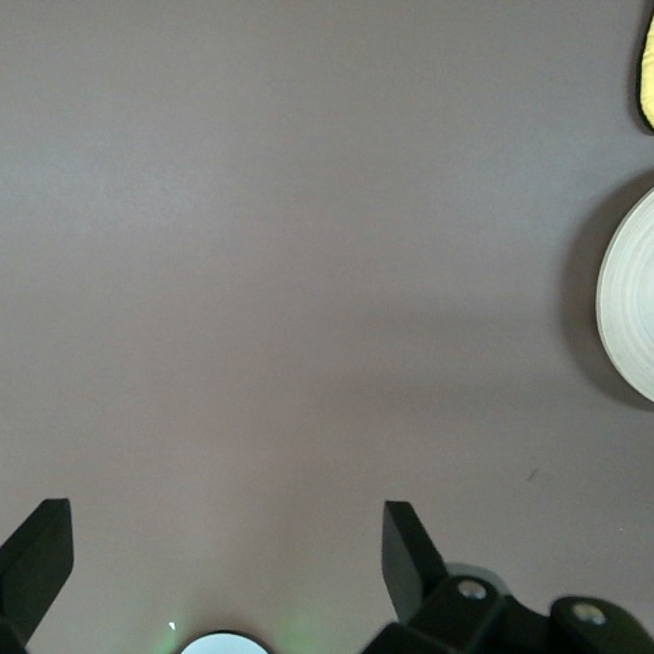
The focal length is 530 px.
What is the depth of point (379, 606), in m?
0.70
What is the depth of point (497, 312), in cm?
63.0
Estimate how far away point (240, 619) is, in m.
0.71
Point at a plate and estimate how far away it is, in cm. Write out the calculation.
Position in the image: (645, 279)
Edge pixels: (644, 196), (644, 394)
Apparent span = 394 - 196 = 198 px
Real span ~ 22.6 cm
Distance from the camera = focal length * real span / apparent span = 530 * 22.6 / 198 = 60.5 cm
